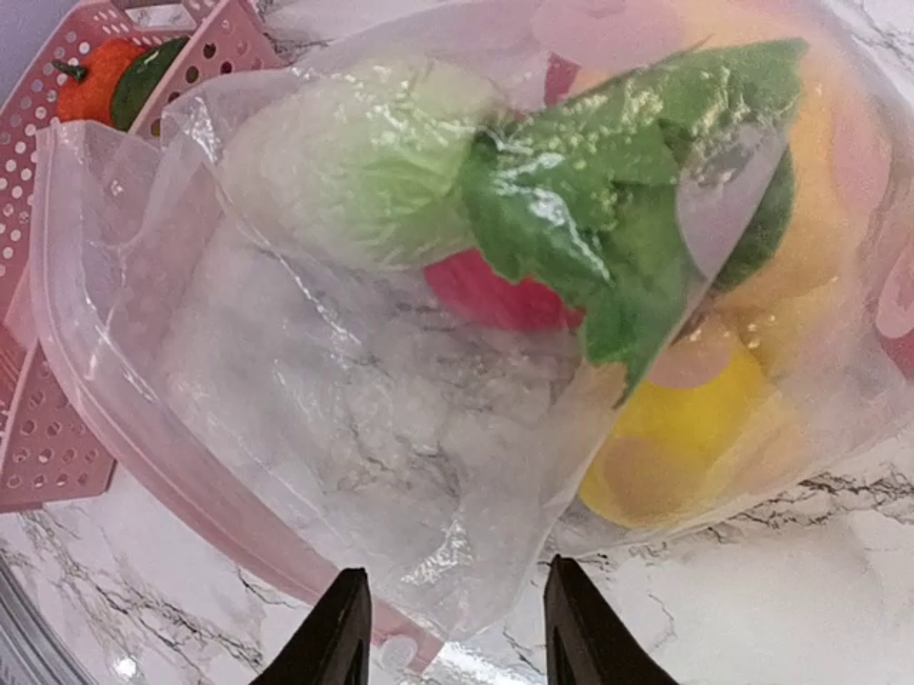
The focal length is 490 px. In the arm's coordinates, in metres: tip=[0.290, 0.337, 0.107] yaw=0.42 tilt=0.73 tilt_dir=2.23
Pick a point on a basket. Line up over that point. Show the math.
Basket: pixel (43, 444)
Going straight down, the gripper lands at: (502, 524)
Offset right in the image: about -0.204 m
Offset up in the image: about 0.021 m
Image right, in the arm's axes = (cos(yaw), sin(yaw)) = (cos(0.42), sin(0.42)) = (0.913, 0.408)
Image up, in the arm's axes = (-sin(yaw), cos(yaw)) = (-0.408, 0.913)
Move = offset right * image right + offset up * image up = -0.204 * (0.913, 0.408) + 0.021 * (-0.408, 0.913) = (-0.195, -0.064) m
Target = tip + move = (0.290, 0.337) + (-0.195, -0.064) = (0.095, 0.273) m
Length of the move = sqrt((-0.195)^2 + (-0.064)^2) = 0.205 m
Already lined up (within 0.02 m)? 0.205 >= 0.02, so no
